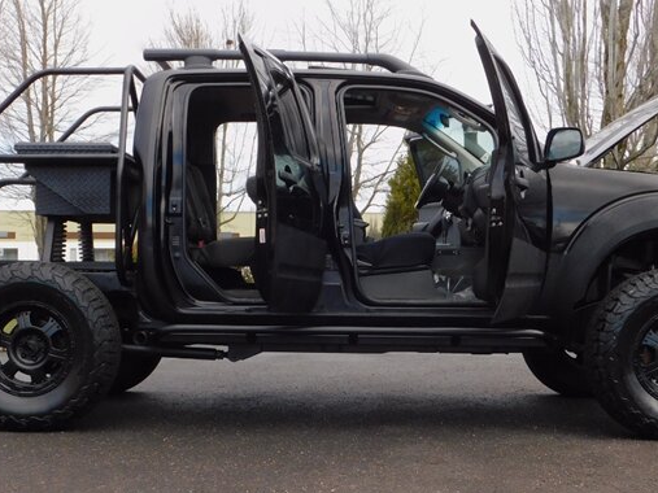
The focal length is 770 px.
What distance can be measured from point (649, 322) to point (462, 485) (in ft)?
4.38

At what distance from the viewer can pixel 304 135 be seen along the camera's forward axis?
12.3 feet

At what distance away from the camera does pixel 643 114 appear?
3.94 m

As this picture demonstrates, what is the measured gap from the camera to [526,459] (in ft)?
11.1

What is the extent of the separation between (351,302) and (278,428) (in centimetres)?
77

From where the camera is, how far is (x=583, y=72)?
42.6ft

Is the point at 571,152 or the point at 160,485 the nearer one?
the point at 160,485

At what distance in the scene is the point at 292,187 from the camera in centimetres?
360

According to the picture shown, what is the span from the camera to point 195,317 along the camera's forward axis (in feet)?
12.9

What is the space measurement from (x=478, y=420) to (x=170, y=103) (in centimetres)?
239

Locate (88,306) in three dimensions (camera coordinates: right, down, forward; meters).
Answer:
(-1.17, 0.29, 3.73)

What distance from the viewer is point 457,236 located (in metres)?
4.35

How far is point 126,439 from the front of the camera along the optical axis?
3.74 meters

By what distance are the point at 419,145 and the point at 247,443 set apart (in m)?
2.18

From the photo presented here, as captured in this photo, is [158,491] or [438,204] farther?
[438,204]

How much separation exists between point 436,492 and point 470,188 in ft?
6.03

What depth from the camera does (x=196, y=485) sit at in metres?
2.98

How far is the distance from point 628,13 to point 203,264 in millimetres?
10500

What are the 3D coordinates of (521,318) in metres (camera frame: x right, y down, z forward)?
(0.95, 0.36, 3.82)

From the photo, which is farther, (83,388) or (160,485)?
(83,388)

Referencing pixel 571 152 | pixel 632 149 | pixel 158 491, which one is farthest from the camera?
pixel 632 149

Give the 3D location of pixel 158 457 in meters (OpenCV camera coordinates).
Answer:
(-0.76, 0.94, 3.40)

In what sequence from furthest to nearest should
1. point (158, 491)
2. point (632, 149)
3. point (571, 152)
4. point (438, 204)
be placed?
point (632, 149) > point (438, 204) > point (571, 152) > point (158, 491)
